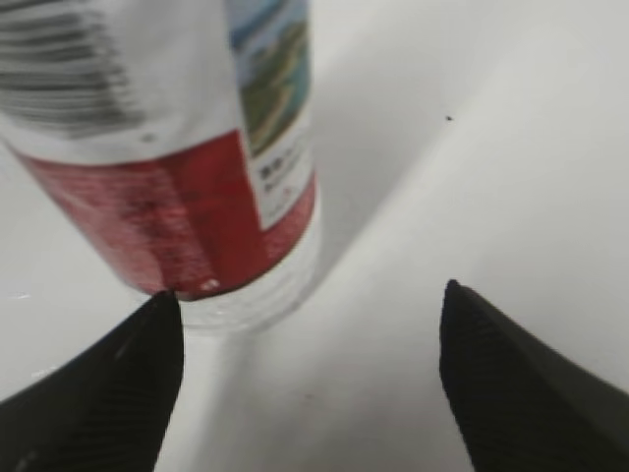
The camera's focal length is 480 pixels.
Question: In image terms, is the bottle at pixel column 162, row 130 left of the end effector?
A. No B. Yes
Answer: B.

